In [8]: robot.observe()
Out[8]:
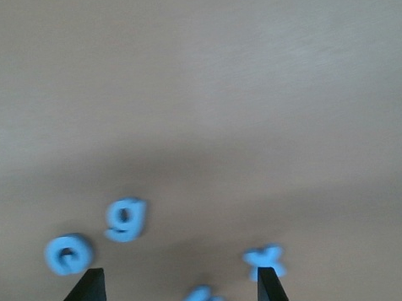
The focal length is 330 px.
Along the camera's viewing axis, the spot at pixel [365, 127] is 22.9 cm out.
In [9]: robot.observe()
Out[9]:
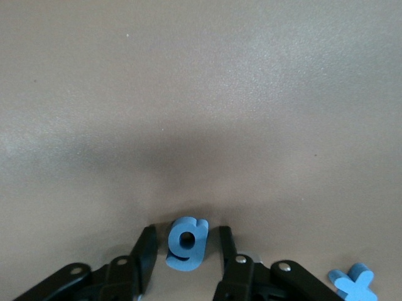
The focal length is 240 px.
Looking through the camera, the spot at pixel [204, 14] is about 13.5 cm away.
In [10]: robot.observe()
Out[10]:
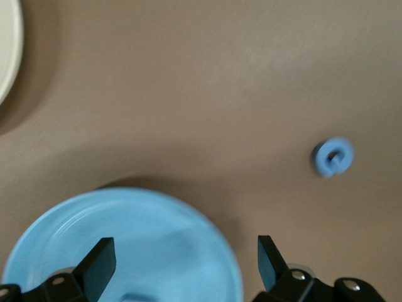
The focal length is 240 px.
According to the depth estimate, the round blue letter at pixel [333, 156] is 21.6 cm from the camera.
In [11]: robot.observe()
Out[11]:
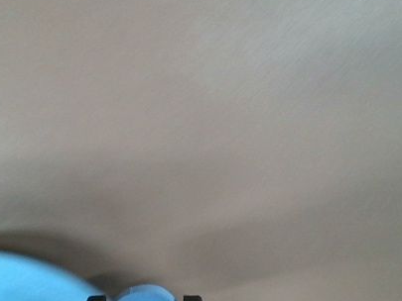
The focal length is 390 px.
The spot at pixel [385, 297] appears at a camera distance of 21.4 cm.
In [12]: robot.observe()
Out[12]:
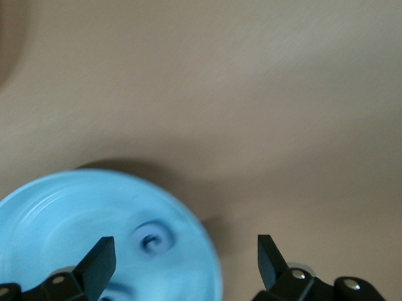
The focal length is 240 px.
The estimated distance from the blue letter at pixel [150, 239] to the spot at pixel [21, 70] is 17.1 cm.
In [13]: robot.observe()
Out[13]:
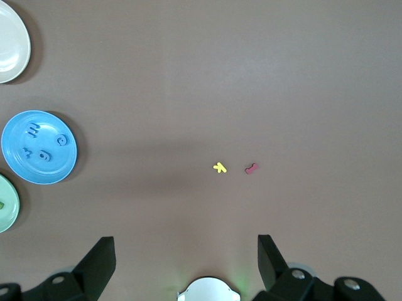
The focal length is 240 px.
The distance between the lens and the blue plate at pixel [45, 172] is 66.1 cm.
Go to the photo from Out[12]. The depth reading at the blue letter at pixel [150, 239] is 20.7 cm.
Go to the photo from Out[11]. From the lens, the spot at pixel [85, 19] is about 19.3 cm away.
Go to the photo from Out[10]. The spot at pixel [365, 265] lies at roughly 24.1 cm from the camera.
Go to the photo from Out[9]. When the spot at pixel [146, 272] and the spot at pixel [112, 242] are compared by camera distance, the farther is the spot at pixel [112, 242].
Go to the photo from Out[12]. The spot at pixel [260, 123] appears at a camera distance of 19.9 cm.
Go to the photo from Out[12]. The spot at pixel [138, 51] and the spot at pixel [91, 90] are 4.9 cm apart.
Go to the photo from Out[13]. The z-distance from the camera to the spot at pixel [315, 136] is 63.5 cm.
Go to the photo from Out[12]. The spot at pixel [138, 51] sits 18.8 cm from the camera.
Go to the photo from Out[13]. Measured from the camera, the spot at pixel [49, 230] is 70.9 cm away.
